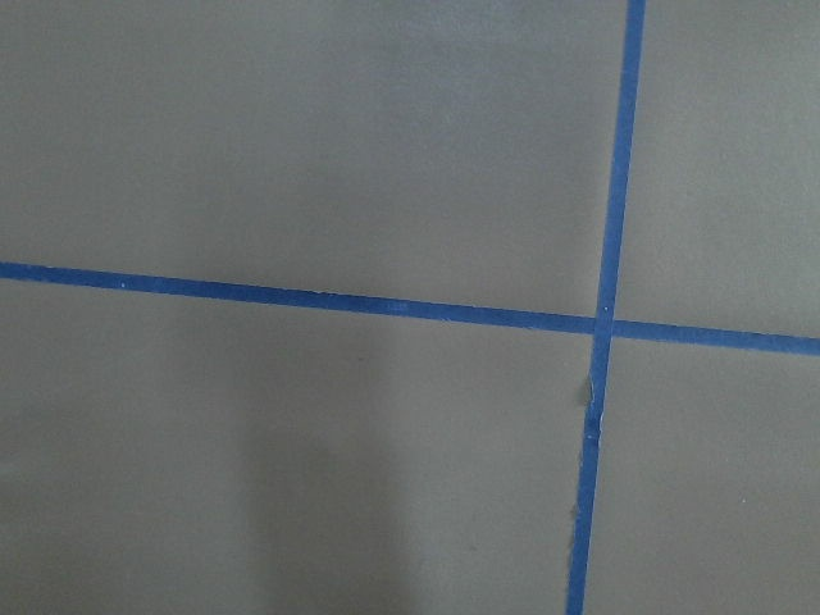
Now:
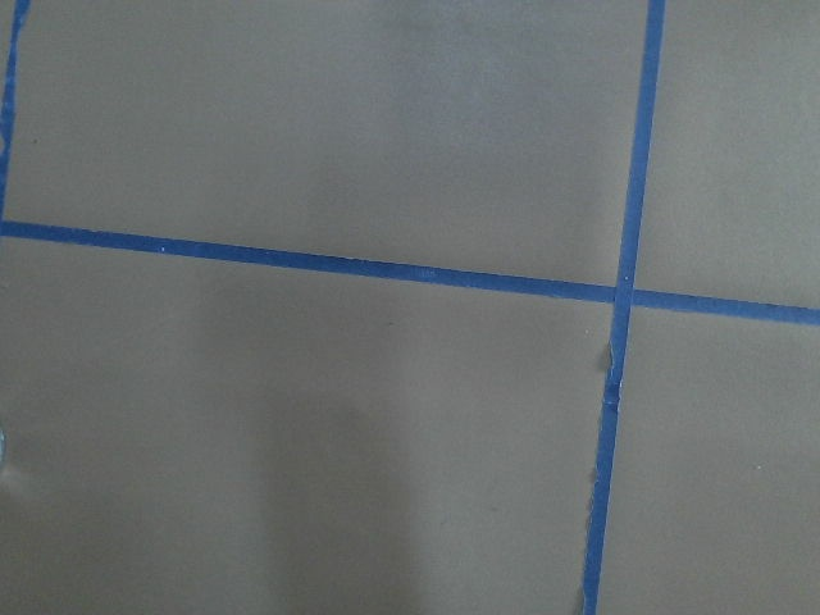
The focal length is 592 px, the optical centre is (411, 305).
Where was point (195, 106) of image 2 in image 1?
[153, 135]
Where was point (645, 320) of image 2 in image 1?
[625, 352]
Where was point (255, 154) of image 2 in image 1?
[217, 184]
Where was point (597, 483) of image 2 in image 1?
[578, 520]
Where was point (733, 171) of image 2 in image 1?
[716, 194]
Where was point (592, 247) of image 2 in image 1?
[570, 277]
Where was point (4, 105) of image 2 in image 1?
out of view
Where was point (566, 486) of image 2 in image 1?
[547, 523]
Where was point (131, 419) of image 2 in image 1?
[96, 462]
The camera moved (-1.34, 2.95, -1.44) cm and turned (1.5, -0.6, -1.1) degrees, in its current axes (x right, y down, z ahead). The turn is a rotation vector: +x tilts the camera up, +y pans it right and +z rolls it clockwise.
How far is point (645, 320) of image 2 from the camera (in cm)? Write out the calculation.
In image 1: (625, 352)
Lens distortion: small
Without the rotation = (625, 352) rotated by (-1.5, 0.6, 1.1) degrees = (631, 372)
Shift in y = 372 − 320 = 52 px
Pixels from centre = 372 − 305 = 67 px
Depth = (focal length × move down − pixels from centre × move ahead) ÷ shift = (592 × 2.95 − 67 × (-1.44)) ÷ 52 = (1746.4 − (-96.48)) ÷ 52 = 1842.88 ÷ 52 = 35.4 cm
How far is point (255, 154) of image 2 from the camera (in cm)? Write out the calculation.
In image 1: (217, 184)
Lens distortion: small
Without the rotation = (217, 184) rotated by (-1.5, 0.6, 1.1) degrees = (227, 197)
Shift in y = 197 − 154 = 43 px
Pixels from centre = 197 − 305 = -108 px
Depth = (focal length × move down − pixels from centre × move ahead) ÷ shift = (592 × 2.95 − (-108) × (-1.44)) ÷ 43 = (1746.4 − 155.52) ÷ 43 = 1590.88 ÷ 43 = 37.0 cm
